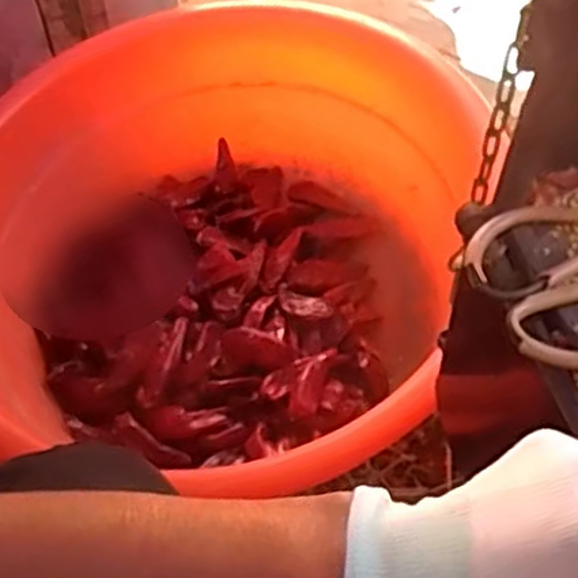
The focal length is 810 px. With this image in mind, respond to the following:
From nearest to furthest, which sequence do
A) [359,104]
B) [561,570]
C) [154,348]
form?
[561,570] < [154,348] < [359,104]

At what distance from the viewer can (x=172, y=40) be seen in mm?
926

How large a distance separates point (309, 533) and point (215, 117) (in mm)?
764

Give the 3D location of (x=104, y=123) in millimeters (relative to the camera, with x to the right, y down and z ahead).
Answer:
(-219, -196, 953)

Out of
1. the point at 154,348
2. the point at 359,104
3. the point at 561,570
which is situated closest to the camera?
the point at 561,570

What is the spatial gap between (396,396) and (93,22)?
2.021 ft

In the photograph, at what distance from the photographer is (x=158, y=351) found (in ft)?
2.800

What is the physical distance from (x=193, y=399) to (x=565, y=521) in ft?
2.109

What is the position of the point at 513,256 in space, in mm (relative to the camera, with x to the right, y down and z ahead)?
(129, -19, 473)

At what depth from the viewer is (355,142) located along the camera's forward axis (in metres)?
0.985

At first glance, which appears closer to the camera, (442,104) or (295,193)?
(442,104)

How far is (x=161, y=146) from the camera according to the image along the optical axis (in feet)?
3.262

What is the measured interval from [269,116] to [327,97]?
3.00 inches

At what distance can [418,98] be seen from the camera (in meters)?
0.914

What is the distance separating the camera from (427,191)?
0.948 meters

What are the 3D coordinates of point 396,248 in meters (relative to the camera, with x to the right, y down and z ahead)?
(0.125, -0.048, 0.951)

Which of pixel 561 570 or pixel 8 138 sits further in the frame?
pixel 8 138

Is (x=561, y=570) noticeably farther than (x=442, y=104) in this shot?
No

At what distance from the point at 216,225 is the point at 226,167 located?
0.097 m

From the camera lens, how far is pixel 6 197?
901mm

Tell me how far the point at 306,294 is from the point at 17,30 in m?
0.442

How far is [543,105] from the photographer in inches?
17.23

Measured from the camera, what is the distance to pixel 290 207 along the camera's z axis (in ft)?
3.205
